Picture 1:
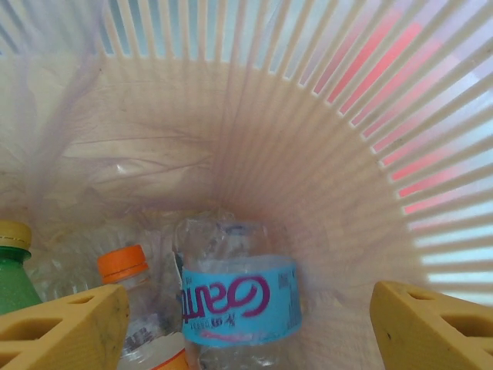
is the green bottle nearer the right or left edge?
left

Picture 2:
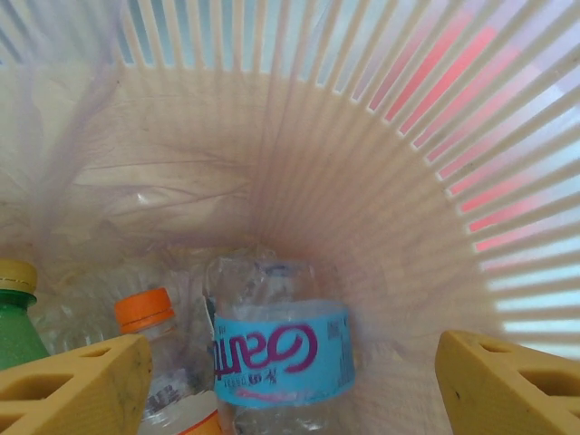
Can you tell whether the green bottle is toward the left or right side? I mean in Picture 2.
left

